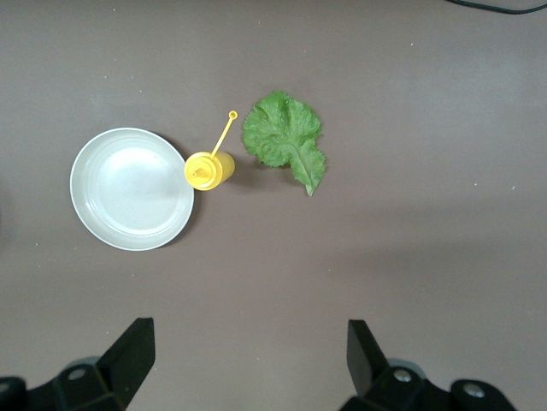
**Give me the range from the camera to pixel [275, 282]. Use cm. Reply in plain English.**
It's about 58.0 centimetres away.

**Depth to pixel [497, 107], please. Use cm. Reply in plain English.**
52.8 centimetres from the camera.

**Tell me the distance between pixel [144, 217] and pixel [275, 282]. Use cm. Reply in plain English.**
Looks like 25.0 centimetres.

